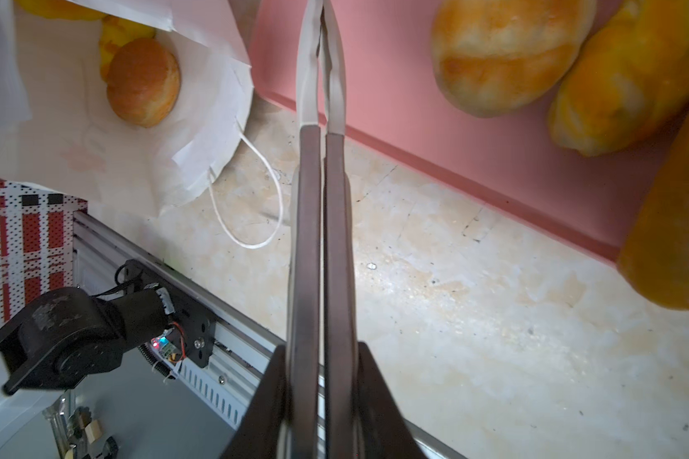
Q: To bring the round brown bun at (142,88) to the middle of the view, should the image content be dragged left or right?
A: Right.
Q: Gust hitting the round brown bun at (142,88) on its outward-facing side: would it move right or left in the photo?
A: Right.
